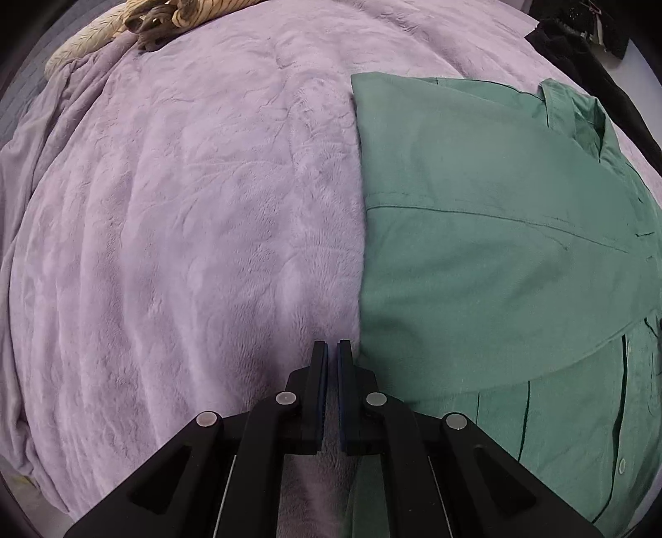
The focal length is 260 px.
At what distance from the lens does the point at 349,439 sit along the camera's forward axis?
62 millimetres

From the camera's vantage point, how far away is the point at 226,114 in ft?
0.528

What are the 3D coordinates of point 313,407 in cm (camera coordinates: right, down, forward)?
(-0.6, 3.9, 7.2)

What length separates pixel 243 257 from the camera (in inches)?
5.12

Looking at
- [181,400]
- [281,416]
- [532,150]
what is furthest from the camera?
[532,150]

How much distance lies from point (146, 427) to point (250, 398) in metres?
0.076

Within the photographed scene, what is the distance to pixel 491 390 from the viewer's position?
0.321 feet

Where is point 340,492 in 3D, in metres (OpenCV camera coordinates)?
(0.004, 0.108, 0.099)

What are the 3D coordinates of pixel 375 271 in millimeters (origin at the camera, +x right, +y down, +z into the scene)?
(19, -5, 115)

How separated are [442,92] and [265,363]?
21.4 cm

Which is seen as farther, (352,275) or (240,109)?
(240,109)

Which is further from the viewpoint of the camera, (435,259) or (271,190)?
(271,190)

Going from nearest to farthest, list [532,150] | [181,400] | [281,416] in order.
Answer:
1. [281,416]
2. [181,400]
3. [532,150]

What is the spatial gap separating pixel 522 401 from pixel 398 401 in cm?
8.6

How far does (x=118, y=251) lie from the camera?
0.438 ft

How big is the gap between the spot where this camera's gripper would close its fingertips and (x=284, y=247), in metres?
0.059

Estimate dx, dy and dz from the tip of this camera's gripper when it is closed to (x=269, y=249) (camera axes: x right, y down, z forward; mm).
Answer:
(-33, -52, 1)

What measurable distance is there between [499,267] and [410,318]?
5.8cm

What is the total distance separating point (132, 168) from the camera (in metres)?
0.154

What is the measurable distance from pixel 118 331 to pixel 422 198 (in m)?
0.195

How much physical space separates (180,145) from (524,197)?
0.252 m

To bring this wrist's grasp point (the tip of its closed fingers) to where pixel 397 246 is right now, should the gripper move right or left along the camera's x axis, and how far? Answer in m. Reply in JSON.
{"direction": "right", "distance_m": 0.030}

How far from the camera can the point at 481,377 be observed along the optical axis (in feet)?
0.324

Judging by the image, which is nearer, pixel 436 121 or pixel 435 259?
pixel 435 259

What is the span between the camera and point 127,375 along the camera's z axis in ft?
0.364

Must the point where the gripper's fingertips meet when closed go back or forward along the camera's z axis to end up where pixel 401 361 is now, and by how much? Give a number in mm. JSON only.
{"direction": "back", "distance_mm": 28}

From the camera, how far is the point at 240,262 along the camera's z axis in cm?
12.9
